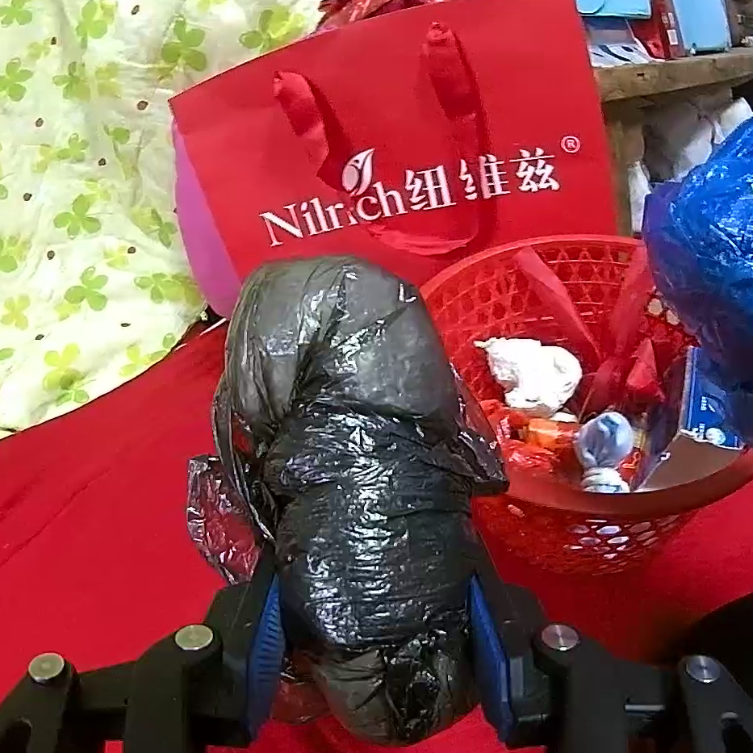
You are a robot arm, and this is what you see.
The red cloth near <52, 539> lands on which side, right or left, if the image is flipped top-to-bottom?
left
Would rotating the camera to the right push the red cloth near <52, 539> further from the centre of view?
yes
